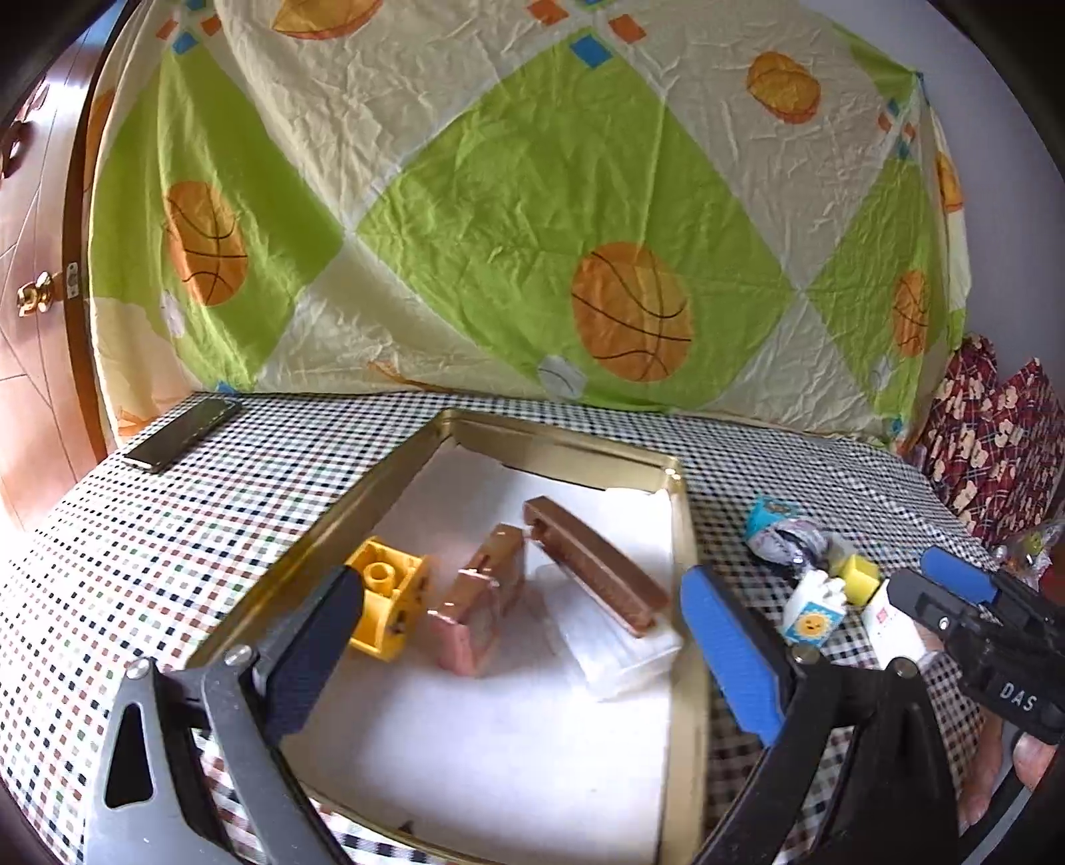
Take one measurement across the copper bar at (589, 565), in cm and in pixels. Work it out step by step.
True size ≈ 2.5 cm
Endpoints: (577, 579), (610, 543)
Size in the image = √((610 - 577)² + (579 - 543)²) = 49 px
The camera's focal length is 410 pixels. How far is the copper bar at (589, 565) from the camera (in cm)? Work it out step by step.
Depth = focal length · true size / size in the image = 410 · 2.5 / 49 = 20.9 cm
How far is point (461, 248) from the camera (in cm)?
37.7
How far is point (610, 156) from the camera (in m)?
0.33
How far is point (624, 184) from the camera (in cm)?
34.9
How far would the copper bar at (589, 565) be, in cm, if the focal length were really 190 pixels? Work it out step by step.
Depth = focal length · true size / size in the image = 190 · 2.5 / 49 = 9.7 cm
